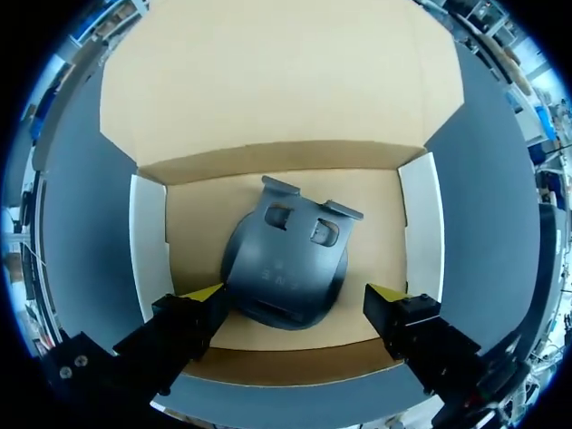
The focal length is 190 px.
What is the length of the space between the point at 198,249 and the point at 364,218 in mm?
128

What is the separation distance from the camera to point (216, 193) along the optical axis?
13.9 cm

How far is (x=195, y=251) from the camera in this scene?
135 millimetres

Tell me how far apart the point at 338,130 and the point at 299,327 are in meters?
0.13

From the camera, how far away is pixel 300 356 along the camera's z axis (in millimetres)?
114

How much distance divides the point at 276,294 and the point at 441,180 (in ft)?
0.58

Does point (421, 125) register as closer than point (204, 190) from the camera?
Yes

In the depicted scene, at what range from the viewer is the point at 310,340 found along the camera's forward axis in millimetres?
125

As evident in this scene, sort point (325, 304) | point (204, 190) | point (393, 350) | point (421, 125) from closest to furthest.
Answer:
point (393, 350) → point (421, 125) → point (325, 304) → point (204, 190)

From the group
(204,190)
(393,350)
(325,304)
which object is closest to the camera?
(393,350)

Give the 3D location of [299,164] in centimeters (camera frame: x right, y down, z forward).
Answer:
(0.9, -3.5, 13.2)

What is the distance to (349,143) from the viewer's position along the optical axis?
0.350ft

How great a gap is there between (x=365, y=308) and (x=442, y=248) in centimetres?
6.6

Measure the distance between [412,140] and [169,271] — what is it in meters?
0.21

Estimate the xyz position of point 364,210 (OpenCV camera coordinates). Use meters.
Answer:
(0.059, -0.003, 0.134)

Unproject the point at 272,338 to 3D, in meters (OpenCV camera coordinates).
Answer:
(-0.012, 0.096, 0.126)

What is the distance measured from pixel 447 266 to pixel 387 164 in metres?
0.11

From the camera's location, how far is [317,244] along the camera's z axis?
0.381 feet

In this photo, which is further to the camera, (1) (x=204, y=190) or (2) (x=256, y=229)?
(1) (x=204, y=190)

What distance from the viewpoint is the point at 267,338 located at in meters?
0.13

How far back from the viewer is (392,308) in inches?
2.65

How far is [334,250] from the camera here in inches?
4.57

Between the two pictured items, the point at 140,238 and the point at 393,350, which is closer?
the point at 393,350
